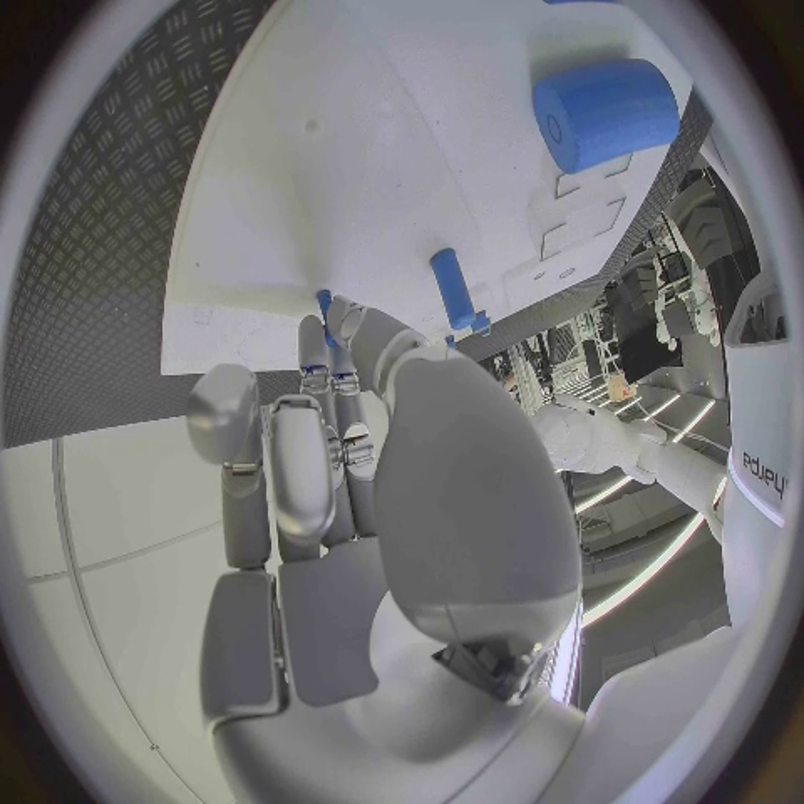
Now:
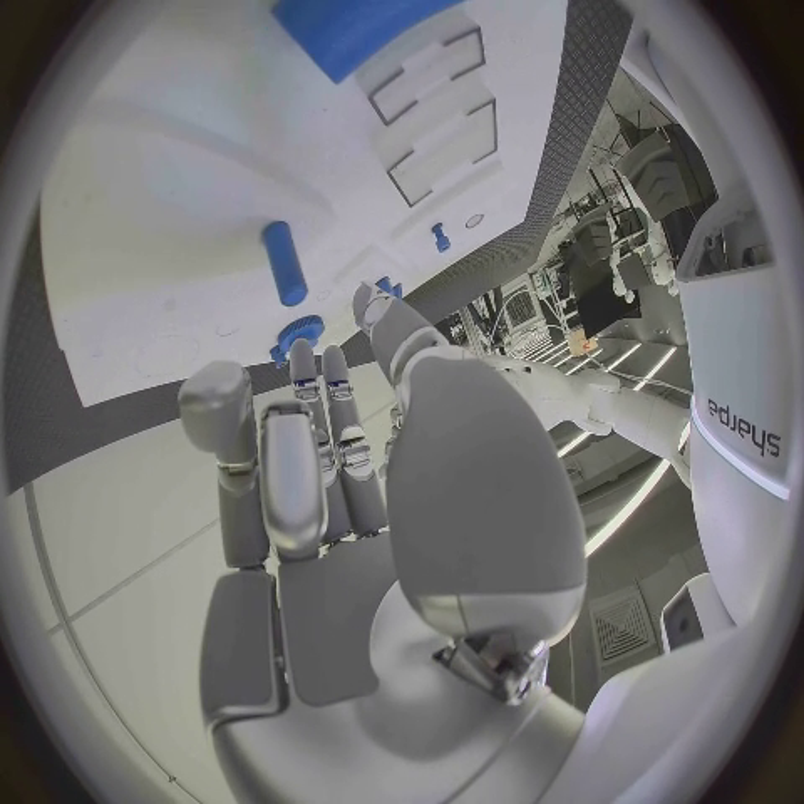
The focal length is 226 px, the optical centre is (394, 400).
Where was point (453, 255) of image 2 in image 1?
[537, 297]
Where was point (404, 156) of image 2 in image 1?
[558, 225]
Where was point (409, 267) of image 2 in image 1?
[502, 303]
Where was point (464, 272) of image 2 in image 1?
[536, 312]
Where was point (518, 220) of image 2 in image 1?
[595, 272]
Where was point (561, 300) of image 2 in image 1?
[603, 342]
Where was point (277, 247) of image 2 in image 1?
[447, 272]
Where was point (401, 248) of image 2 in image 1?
[506, 288]
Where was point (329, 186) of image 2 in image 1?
[489, 228]
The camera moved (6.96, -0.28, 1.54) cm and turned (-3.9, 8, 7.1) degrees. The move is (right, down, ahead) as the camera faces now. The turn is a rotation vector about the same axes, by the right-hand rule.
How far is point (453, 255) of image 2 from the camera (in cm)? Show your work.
Match in image 1: (537, 297)
Lens distortion: too large to triangulate
Depth by eye ≈ 26.8 cm
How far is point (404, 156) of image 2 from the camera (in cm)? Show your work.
Match in image 1: (558, 225)
Lens distortion: too large to triangulate
Depth by eye ≈ 9.3 cm
